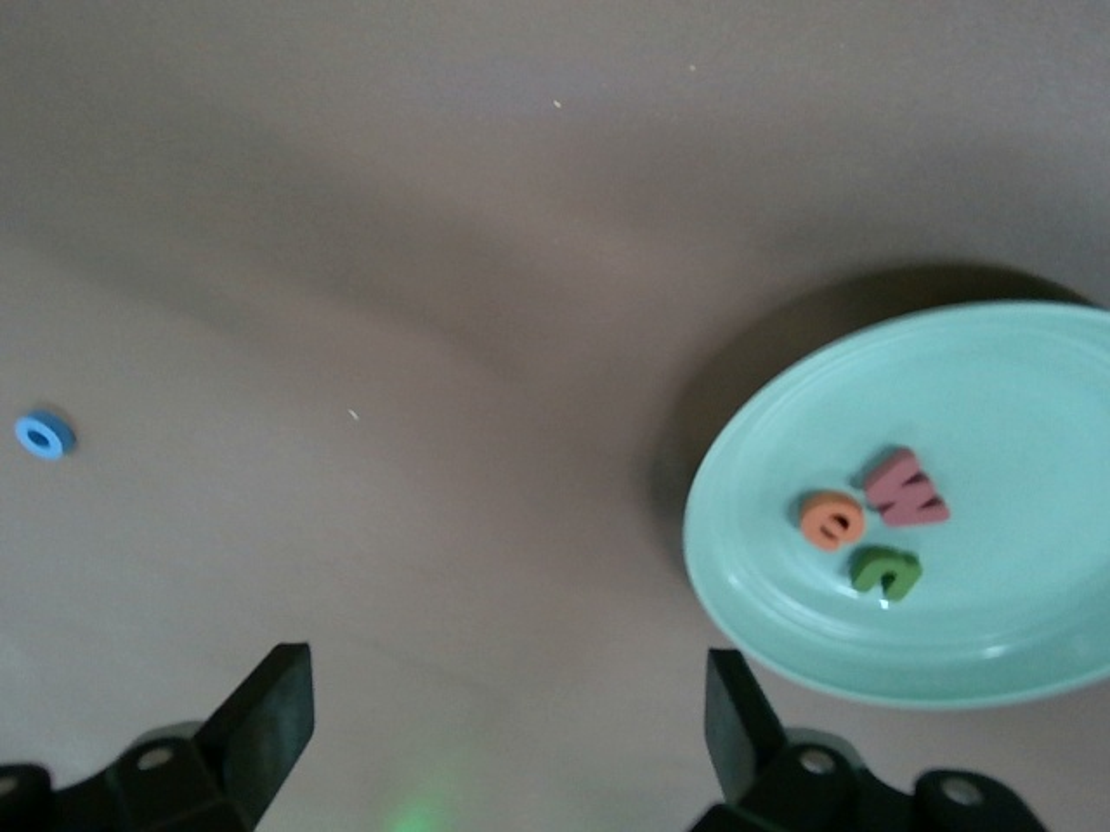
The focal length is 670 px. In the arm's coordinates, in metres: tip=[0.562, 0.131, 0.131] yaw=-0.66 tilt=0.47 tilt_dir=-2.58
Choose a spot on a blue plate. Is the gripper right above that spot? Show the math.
Blue plate: at (992, 389)
Going straight down, the gripper lands at: (583, 393)
Offset right in the image ≈ 0.149 m
Offset up in the image ≈ 0.019 m
Image right, in the arm's axes = (cos(yaw), sin(yaw)) = (cos(-0.66), sin(-0.66)) = (0.790, -0.613)
Image up, in the arm's axes = (-sin(yaw), cos(yaw)) = (0.613, 0.790)
Move = offset right · image right + offset up · image up = 0.149 · (0.790, -0.613) + 0.019 · (0.613, 0.790) = (0.129, -0.076) m
Target = tip + move = (0.562, 0.131) + (0.129, -0.076) = (0.691, 0.055) m
Distance to move = √(0.129² + (-0.076)²) = 0.150 m
Lined up (within 0.02 m)? 0.150 ≥ 0.02, so no
